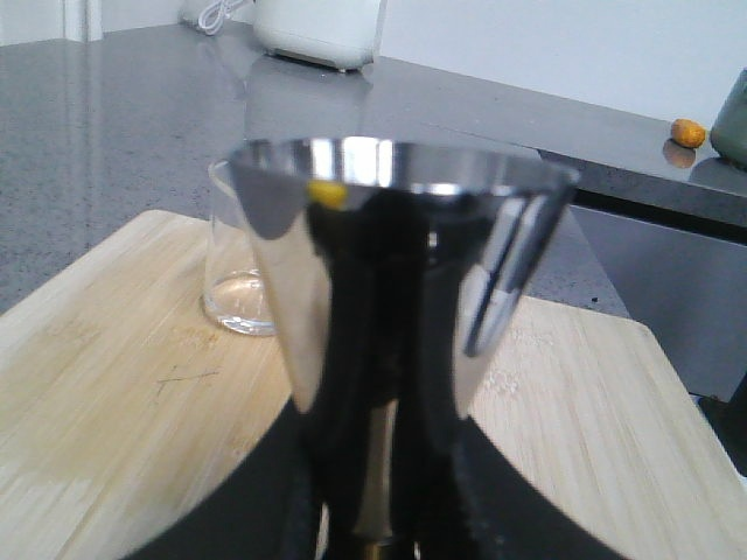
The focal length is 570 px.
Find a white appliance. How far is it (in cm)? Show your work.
Location: (318, 23)
Edge pixels: (255, 36), (379, 36)
Size in the image = 379 − 255 = 124 px
Real size ≈ 21.0 cm
Depth = focal length × real size / size in the image = 570 × 21.0 / 124 = 96.5 cm
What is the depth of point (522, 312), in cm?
29.7
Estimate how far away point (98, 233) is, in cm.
32.1
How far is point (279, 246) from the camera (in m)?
0.069
